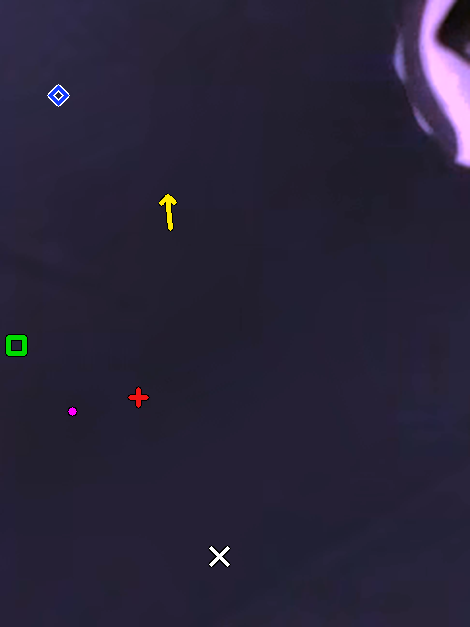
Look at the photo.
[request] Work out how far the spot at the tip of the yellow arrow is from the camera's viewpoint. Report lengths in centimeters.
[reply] 43.0 centimetres.
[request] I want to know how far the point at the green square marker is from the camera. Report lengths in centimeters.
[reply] 48.2 centimetres.
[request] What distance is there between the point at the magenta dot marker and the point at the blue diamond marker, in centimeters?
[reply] 18.9 centimetres.
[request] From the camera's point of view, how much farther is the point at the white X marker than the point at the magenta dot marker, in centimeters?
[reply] 14.5 centimetres.
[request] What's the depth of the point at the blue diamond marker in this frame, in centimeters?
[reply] 38.0 centimetres.
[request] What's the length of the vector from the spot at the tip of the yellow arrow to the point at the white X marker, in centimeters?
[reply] 30.2 centimetres.
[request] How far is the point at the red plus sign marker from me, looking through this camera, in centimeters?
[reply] 53.2 centimetres.
